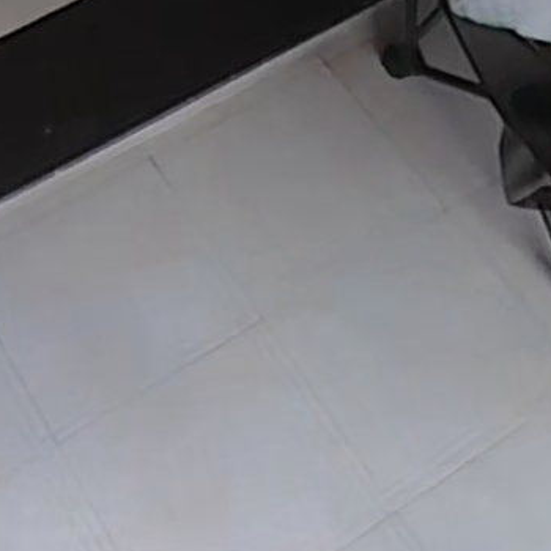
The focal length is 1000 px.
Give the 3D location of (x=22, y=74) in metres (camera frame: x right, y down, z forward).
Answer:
(-0.365, -0.291, 1.459)

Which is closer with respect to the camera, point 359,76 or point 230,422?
point 230,422

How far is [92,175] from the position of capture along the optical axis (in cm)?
139.5

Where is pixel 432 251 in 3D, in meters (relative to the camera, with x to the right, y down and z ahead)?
(0.213, -0.033, 1.354)

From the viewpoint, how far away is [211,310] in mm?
1336

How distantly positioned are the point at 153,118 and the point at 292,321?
0.358 m

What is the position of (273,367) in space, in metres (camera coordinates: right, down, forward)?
(-0.003, 0.119, 1.300)

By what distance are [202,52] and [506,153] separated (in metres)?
0.716

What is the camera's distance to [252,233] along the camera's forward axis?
1373 millimetres

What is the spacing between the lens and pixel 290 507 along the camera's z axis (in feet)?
3.967

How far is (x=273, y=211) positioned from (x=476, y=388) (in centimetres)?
36.7

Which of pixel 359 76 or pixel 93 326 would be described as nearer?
pixel 93 326

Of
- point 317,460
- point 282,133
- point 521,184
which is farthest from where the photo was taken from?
point 282,133

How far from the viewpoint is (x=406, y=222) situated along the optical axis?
1.371 metres

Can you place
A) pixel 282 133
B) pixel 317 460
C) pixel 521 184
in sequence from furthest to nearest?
pixel 282 133, pixel 317 460, pixel 521 184

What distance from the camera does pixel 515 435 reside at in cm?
122.1

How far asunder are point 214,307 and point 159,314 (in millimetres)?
73

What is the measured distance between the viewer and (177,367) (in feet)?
4.294

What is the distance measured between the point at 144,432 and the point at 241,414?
124 millimetres

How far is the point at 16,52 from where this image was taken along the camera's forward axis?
1.484 meters

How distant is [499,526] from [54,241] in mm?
684

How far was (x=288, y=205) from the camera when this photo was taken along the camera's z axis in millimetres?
1387

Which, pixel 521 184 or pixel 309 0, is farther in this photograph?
pixel 309 0
